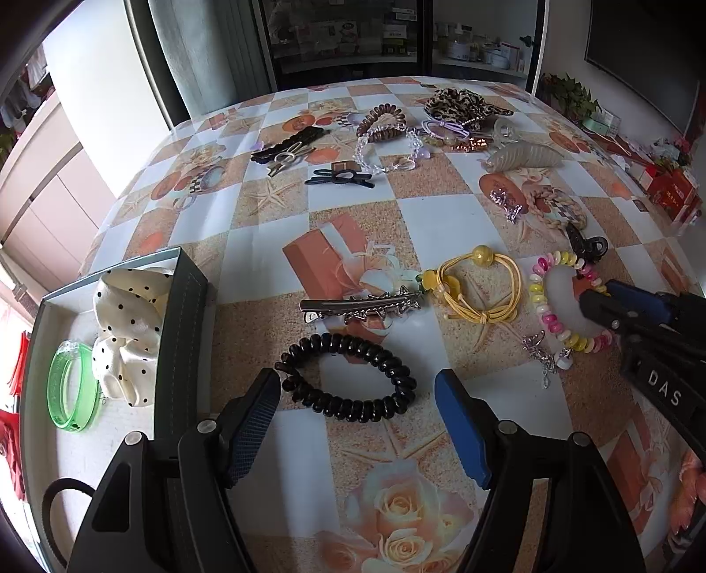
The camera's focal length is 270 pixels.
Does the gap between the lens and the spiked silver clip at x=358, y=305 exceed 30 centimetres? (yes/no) no
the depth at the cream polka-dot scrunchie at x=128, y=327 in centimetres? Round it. around 10 centimetres
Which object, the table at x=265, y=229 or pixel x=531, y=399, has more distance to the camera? the table at x=265, y=229
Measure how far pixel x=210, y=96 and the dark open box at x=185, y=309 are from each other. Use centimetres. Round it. around 50 centimetres
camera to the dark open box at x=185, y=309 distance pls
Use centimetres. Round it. around 13 centimetres
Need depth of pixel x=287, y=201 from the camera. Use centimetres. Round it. around 20 centimetres
